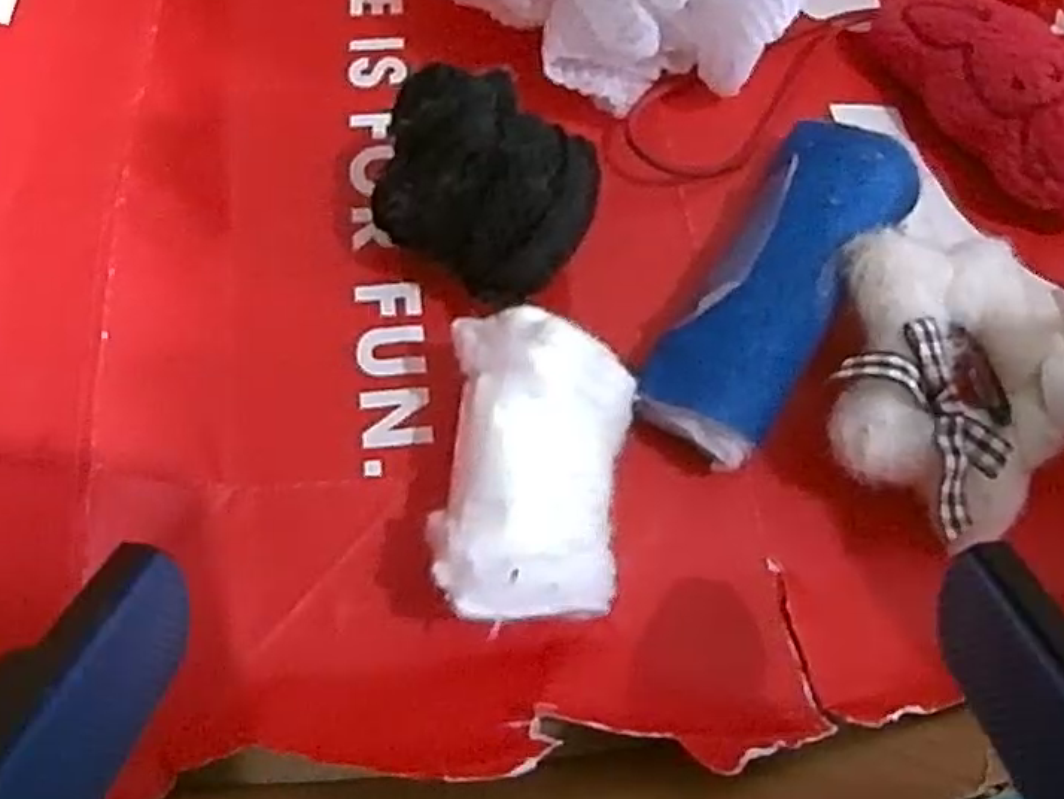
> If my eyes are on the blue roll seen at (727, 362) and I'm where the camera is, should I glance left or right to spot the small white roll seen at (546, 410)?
Left
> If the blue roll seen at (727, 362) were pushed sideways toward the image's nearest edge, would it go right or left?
Right
